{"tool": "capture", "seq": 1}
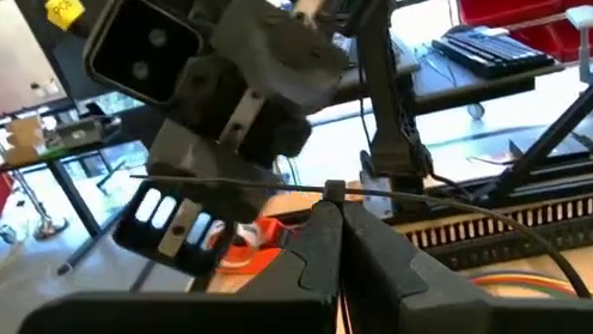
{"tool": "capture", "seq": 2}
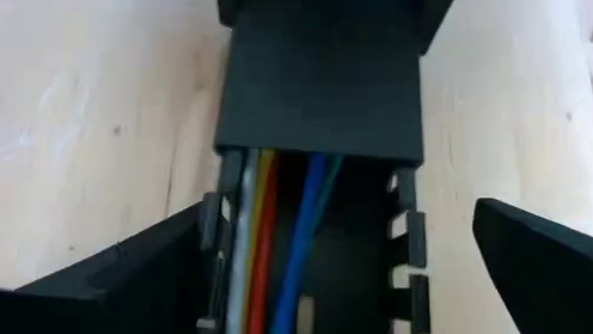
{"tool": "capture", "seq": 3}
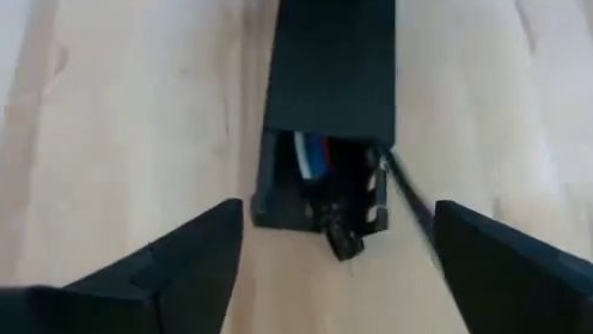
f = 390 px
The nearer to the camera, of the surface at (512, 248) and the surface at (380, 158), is the surface at (512, 248).
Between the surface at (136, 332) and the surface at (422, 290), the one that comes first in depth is the surface at (136, 332).
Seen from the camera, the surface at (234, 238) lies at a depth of 0.10 metres.
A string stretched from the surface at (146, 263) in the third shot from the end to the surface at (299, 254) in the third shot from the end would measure 2.70 metres.
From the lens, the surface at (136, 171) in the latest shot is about 0.17 metres away.
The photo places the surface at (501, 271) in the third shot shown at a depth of 0.08 metres.
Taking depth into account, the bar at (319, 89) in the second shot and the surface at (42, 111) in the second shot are 0.10 metres apart.
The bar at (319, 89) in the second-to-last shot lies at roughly 0.10 metres from the camera.
